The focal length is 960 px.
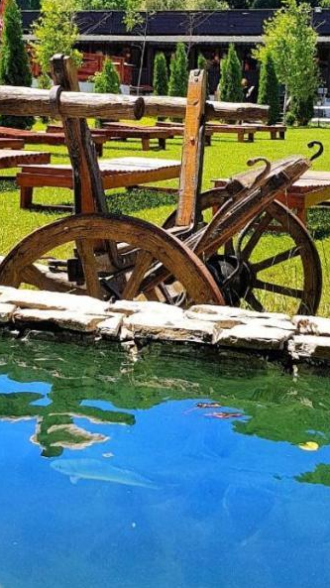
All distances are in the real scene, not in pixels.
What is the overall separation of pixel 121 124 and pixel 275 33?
1864cm

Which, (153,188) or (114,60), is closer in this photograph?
(153,188)

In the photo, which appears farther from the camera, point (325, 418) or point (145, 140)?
point (145, 140)

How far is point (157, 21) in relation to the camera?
47941mm

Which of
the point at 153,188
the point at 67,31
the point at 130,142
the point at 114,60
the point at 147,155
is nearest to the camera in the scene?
the point at 153,188

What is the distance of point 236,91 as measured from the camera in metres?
36.5

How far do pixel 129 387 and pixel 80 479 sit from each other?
2.95 ft

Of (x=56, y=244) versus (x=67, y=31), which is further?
(x=67, y=31)

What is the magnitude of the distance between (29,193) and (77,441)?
797 cm

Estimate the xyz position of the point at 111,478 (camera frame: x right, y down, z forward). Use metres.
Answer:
(-0.20, 0.68, 3.69)

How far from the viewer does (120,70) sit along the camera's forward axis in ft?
137

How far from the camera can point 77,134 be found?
16.7ft

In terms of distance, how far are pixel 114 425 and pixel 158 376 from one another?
516mm

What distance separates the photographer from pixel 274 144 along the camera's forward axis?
78.3 ft

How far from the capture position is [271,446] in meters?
3.93

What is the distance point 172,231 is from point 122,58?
42.2 m

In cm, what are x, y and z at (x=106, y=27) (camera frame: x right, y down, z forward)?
(-317, -1433, 5085)

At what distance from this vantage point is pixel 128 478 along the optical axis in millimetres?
3684

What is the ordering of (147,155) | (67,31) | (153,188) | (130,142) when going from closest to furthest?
(153,188)
(147,155)
(130,142)
(67,31)

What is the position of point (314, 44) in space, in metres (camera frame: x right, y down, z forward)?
(5.88, -9.82, 36.86)

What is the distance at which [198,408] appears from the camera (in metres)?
4.30

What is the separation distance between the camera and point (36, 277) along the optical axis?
5928 millimetres

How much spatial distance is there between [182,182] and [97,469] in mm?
2328
